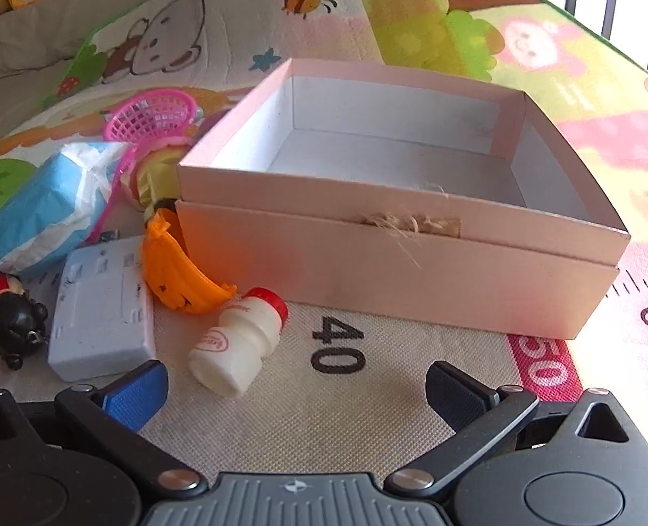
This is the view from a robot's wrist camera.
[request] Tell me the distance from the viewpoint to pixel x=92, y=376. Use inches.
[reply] 5.8 in from the camera.
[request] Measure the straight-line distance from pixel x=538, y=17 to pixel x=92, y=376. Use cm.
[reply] I'd say 55.8 cm.
